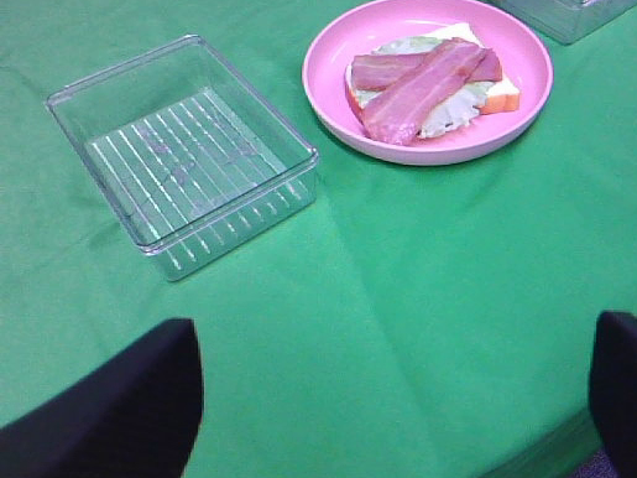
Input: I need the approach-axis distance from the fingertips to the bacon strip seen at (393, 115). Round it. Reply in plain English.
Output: 38 centimeters in the pointing direction.
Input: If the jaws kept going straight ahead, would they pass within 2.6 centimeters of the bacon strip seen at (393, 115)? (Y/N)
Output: N
